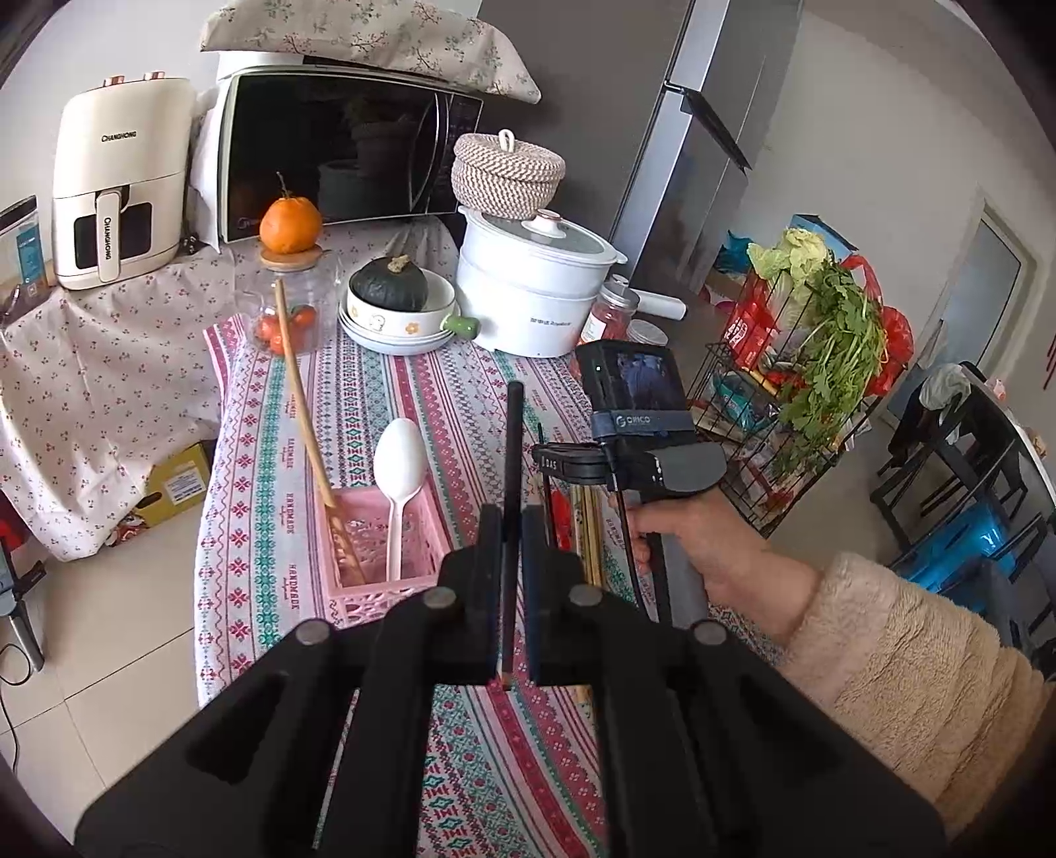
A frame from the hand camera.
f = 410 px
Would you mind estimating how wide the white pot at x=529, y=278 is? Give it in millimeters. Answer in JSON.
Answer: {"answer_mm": 204}
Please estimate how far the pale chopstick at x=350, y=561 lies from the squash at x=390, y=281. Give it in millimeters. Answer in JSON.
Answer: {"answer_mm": 346}
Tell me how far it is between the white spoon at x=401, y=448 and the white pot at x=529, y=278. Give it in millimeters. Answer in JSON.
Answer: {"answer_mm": 334}
